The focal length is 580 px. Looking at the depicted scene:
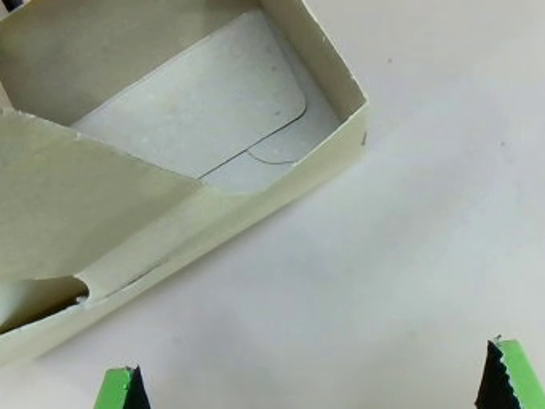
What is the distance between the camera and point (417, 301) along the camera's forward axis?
0.232 metres

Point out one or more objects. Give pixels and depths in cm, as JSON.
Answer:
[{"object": "carrier", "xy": [171, 106], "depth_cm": 25.5}]

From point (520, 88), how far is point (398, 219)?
7.9cm

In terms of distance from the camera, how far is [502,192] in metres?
0.230

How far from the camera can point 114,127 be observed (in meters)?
0.258

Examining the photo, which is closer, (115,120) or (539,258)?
(539,258)

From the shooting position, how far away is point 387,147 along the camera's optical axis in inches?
9.42

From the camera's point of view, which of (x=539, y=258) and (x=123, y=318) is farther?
(x=123, y=318)

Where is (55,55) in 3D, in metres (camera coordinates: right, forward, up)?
(-0.081, 0.202, 0.056)

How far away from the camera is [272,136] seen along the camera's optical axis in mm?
247

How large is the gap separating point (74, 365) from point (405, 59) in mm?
203

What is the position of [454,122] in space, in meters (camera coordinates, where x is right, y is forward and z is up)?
(0.077, 0.236, 0.035)

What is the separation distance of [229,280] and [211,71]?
0.304ft

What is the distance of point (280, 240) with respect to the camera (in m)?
0.243

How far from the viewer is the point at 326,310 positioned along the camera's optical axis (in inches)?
9.33

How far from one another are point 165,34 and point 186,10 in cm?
1.6

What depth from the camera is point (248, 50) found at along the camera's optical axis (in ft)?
0.825
